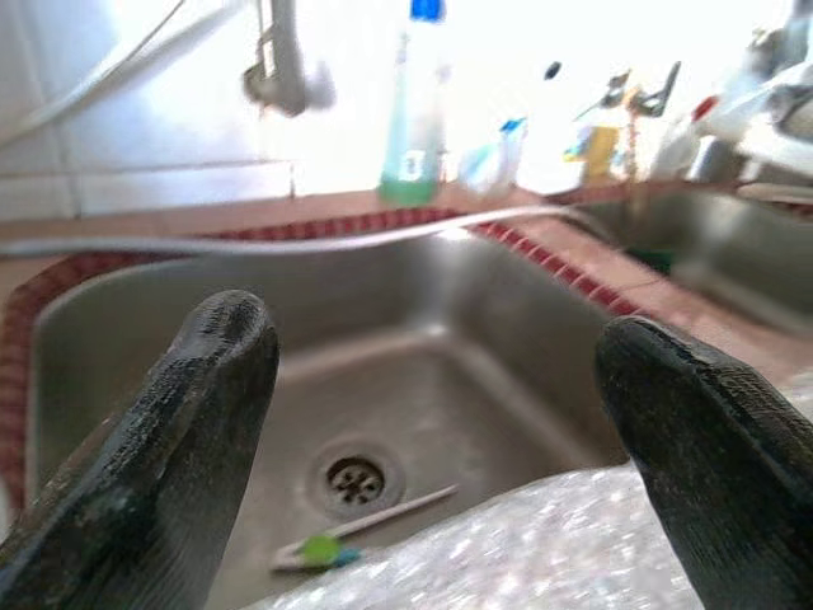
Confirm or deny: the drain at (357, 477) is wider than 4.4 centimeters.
Yep
